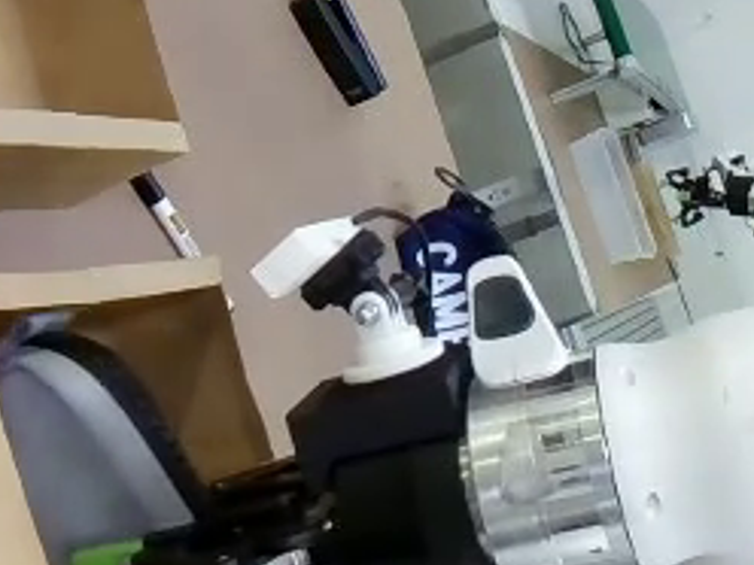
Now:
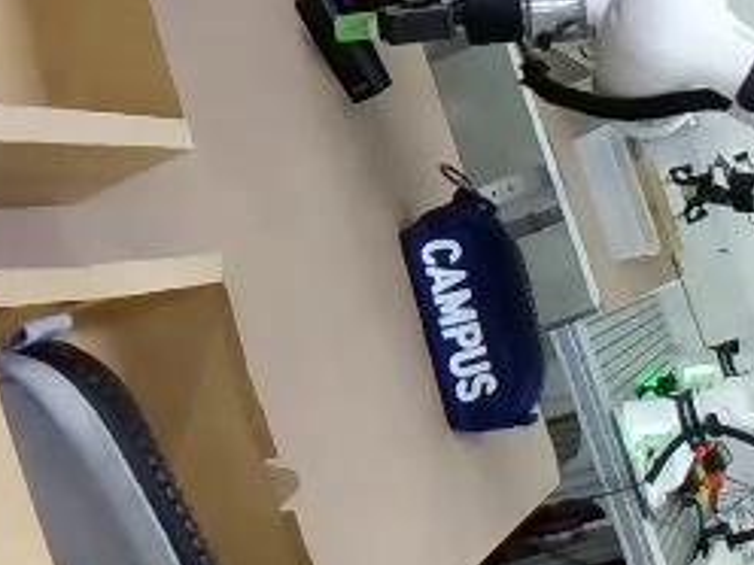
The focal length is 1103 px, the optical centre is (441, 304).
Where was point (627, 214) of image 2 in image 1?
[624, 217]
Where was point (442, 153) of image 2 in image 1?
[438, 156]
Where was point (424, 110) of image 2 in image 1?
[420, 114]
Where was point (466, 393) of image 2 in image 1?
hidden
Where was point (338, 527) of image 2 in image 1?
hidden
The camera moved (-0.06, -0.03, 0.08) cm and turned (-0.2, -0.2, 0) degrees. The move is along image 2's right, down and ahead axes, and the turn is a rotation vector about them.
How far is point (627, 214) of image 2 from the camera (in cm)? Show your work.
Match in image 1: (624, 217)
Lens distortion: small
Without the rotation = (624, 217) rotated by (0.2, 0.2, 0) degrees = (628, 213)
Disparity in x = 628 - 627 = 1 px, too small to triangulate
Depth by eye ≈ 227.2 cm
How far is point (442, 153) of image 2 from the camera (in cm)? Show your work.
Match in image 1: (438, 156)
Lens distortion: small
Without the rotation = (438, 156) rotated by (0.2, 0.2, 0) degrees = (442, 152)
Disparity in y = 152 - 153 = -1 px, too small to triangulate
Depth by eye ≈ 118.8 cm
